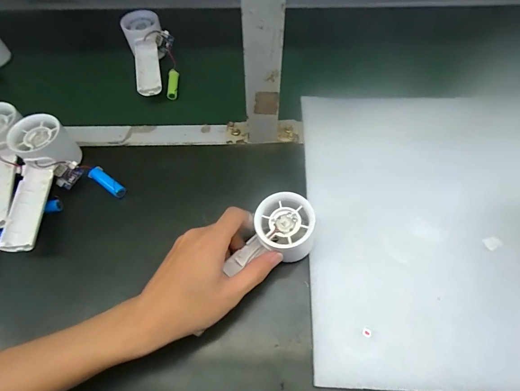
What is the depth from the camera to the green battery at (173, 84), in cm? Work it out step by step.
Edges: (174, 68), (171, 100)
Real span across the view ≈ 4.9 cm
Span in the image = √((174 − 171)² + (100 − 68)²) = 32 px
Focal length ≈ 300 px
Distance from the camera = focal length × real span / span in the image = 300 × 4.9 / 32 = 45.9 cm
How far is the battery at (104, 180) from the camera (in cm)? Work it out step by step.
Edges: (90, 169), (124, 195)
Real span across the view ≈ 5.2 cm
Span in the image = √((124 − 90)² + (195 − 169)²) = 43 px
Distance from the camera = focal length × real span / span in the image = 300 × 5.2 / 43 = 36.3 cm
